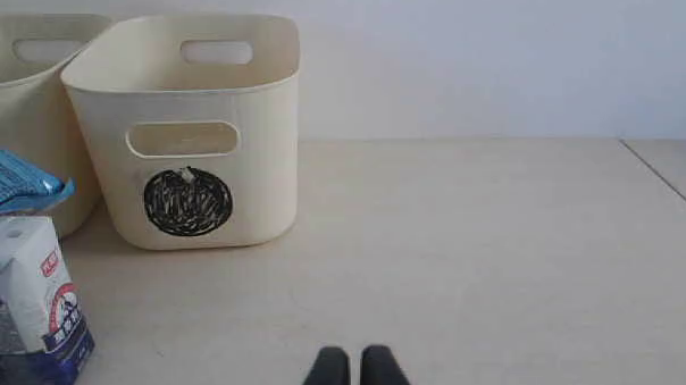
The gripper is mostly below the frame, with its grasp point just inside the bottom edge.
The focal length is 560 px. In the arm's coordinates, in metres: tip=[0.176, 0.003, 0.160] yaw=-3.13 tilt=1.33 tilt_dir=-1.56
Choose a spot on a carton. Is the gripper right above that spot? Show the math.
Carton: at (40, 304)
Spot straight below the gripper: below the image
Error right in the image ≈ -0.179 m
Error up in the image ≈ 0.160 m
Image right, in the arm's axes = (cos(yaw), sin(yaw)) = (cos(-3.13), sin(-3.13)) = (-1.000, -0.012)
Image up, in the arm's axes = (-sin(yaw), cos(yaw)) = (0.012, -1.000)
Move = error right × image right + error up × image up = -0.179 × (-1.000, -0.012) + 0.160 × (0.012, -1.000) = (0.181, -0.158) m
Goal = tip + move = (0.176, 0.003) + (0.181, -0.158) = (0.357, -0.155) m
Length of the move = √(0.181² + (-0.158)²) = 0.240 m
Lined up (within 0.02 m)? 0.240 ≥ 0.02, so no
